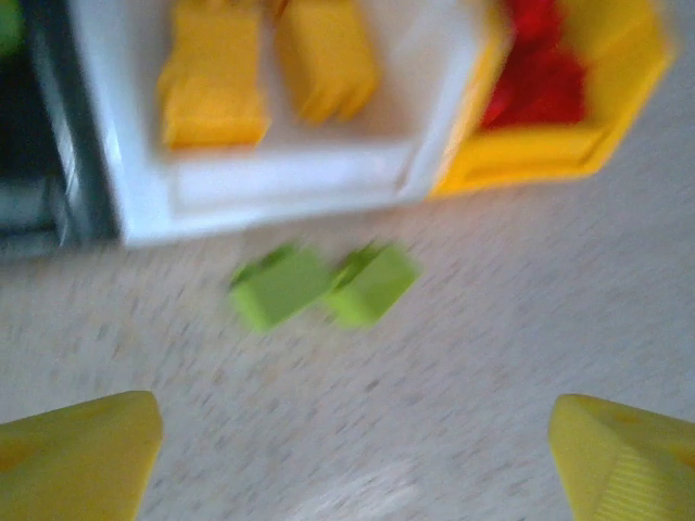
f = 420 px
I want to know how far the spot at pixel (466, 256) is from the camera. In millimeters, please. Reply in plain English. The distance from the camera to the spot at pixel (466, 256) is 227 mm.
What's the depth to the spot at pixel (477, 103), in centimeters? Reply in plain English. The distance from the camera to the spot at pixel (477, 103) is 15.9 cm.
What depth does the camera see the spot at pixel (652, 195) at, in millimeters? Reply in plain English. From the viewpoint of this photo, the spot at pixel (652, 195) is 304 mm away.
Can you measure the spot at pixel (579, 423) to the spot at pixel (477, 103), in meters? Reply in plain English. The distance from the spot at pixel (579, 423) to the spot at pixel (477, 103) is 0.119 m.
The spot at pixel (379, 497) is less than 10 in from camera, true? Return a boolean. True
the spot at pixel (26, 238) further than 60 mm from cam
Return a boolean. True
